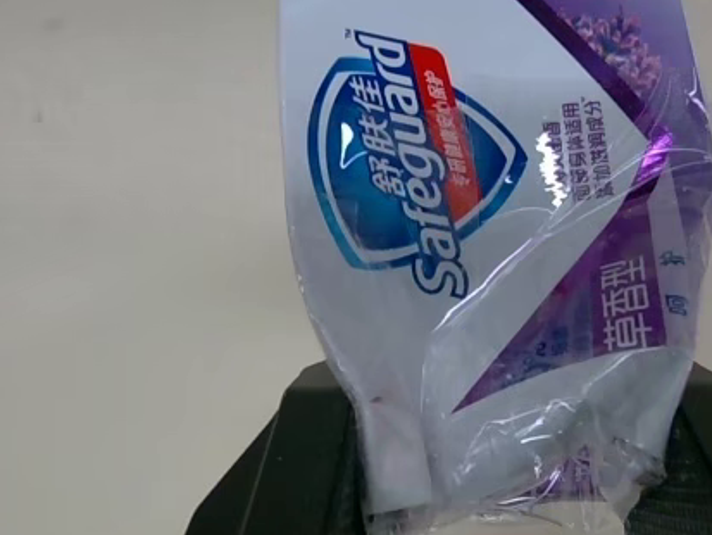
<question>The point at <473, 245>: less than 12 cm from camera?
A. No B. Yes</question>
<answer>B. Yes</answer>
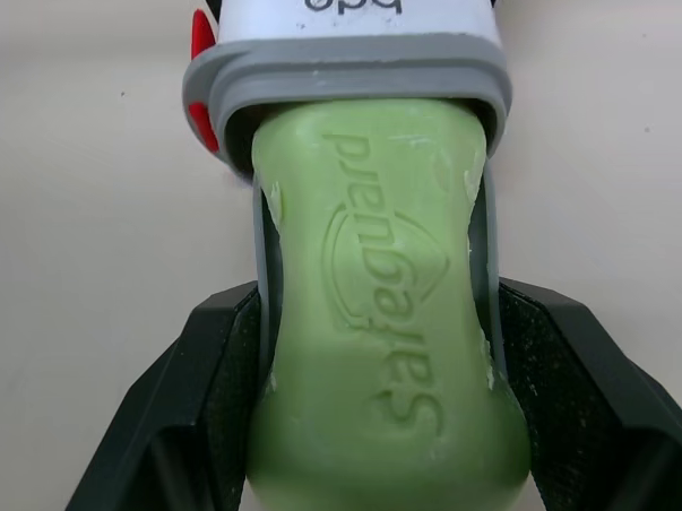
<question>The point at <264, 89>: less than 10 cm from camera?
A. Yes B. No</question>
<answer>A. Yes</answer>
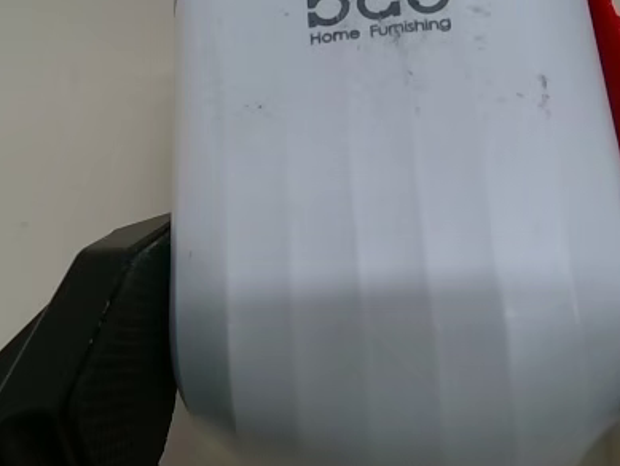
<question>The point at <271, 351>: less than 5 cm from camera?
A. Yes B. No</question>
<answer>B. No</answer>
